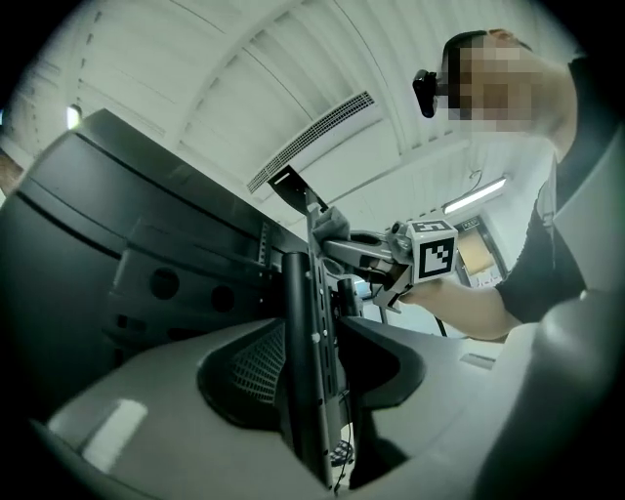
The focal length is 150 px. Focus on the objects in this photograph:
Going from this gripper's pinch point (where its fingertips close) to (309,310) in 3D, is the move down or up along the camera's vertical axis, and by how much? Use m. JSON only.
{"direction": "down", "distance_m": 0.037}

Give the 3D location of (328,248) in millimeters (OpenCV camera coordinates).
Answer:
(26, 2, 226)

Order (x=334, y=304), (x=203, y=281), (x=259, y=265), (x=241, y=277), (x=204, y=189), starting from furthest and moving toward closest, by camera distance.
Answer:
(x=334, y=304), (x=204, y=189), (x=259, y=265), (x=241, y=277), (x=203, y=281)

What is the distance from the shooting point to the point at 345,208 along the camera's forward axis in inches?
88.02

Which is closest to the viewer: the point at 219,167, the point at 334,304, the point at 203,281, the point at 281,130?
the point at 203,281

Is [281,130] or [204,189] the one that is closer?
[204,189]

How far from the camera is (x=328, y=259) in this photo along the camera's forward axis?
0.764 ft

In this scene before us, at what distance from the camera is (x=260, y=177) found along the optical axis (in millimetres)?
1324

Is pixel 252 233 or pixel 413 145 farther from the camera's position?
pixel 413 145

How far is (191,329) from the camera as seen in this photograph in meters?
0.11

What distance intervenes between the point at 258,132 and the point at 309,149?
1.834 feet

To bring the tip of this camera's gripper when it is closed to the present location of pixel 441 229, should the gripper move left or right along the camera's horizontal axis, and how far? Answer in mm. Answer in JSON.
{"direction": "right", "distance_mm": 171}

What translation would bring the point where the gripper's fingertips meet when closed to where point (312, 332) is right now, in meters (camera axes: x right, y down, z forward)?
(-0.006, 0.066, 0.079)

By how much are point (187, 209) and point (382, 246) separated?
1.137 feet

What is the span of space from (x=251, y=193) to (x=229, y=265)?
1.47 m

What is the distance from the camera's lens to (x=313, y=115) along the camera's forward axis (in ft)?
3.50

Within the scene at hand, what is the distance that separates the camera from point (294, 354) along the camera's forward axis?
0.17 meters

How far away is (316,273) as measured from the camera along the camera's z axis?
34.4 cm

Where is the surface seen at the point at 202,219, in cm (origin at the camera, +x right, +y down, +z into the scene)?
(-21.1, -5.4, 24.6)

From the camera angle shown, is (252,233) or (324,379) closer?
(324,379)

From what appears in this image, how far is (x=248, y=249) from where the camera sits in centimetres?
31.2

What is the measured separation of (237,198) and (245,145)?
1329mm

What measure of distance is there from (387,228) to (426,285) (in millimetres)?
3046

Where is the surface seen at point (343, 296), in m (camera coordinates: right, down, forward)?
(0.086, 0.134, 0.385)

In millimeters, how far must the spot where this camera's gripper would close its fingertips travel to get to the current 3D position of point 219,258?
145

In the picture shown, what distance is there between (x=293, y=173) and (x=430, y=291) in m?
0.48

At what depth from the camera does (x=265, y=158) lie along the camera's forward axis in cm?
140.2
